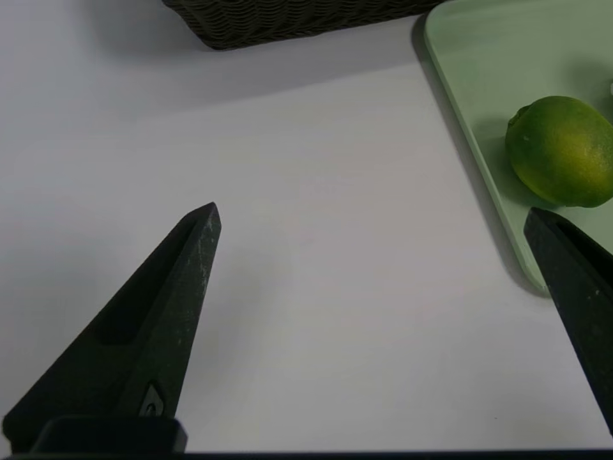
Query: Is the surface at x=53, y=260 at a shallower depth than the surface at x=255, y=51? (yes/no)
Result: Yes
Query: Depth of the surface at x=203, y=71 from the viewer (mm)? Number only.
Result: 343
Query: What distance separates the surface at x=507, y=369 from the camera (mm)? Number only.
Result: 266
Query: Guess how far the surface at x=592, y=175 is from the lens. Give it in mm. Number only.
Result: 251
